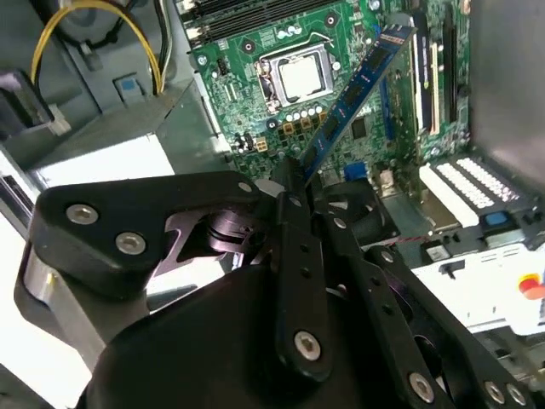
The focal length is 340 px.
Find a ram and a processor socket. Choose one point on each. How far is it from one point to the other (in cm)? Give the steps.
Ram: pixel (354, 89), depth ~ 15.0 cm
Processor socket: pixel (300, 77), depth ~ 30.7 cm
Difference in the image plane ~ 6.5 cm
Depth difference = 30.7 - 15.0 = 15.7 cm
Total distance = sqrt(difference in the image plane**2 + depth difference**2) = sqrt(6.5**2 + 15.7**2) = 17.0 cm
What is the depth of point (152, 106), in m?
0.266
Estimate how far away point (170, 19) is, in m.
0.288
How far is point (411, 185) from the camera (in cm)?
31.8
